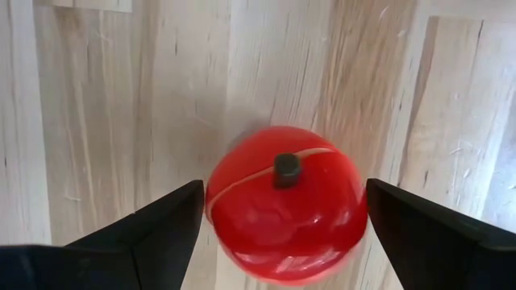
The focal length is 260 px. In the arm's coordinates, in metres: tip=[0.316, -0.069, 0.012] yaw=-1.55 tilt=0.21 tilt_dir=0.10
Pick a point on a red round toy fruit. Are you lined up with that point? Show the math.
Red round toy fruit: pixel (287, 208)
Going straight down, the gripper lands at: (287, 190)
Gap right in the image: about -0.002 m
Gap up in the image: about 0.001 m
Image right, in the arm's axes = (cos(yaw), sin(yaw)) = (cos(-1.55), sin(-1.55)) = (0.021, -1.000)
Image up, in the arm's axes = (-sin(yaw), cos(yaw)) = (1.000, 0.021)
Move = gap right * image right + gap up * image up = -0.002 * (0.021, -1.000) + 0.001 * (1.000, 0.021) = (0.001, 0.002) m
Target = tip + move = (0.316, -0.069) + (0.001, 0.002) = (0.317, -0.067) m
Length of the move = sqrt(0.001^2 + 0.002^2) = 0.002 m
Lined up (within 0.02 m)? 0.002 < 0.02, so yes
